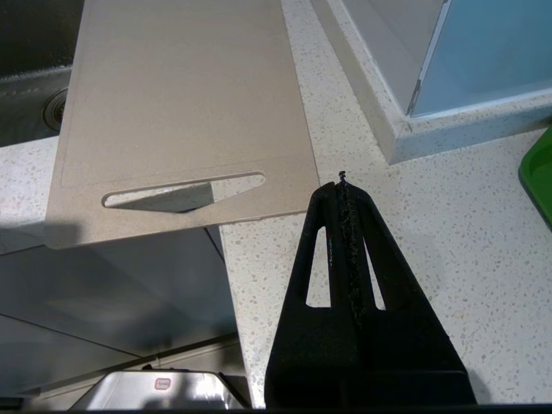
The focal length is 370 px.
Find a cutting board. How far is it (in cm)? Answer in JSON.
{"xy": [184, 117], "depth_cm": 40.6}
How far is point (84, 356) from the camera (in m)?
0.84
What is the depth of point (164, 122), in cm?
40.4
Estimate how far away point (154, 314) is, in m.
0.64
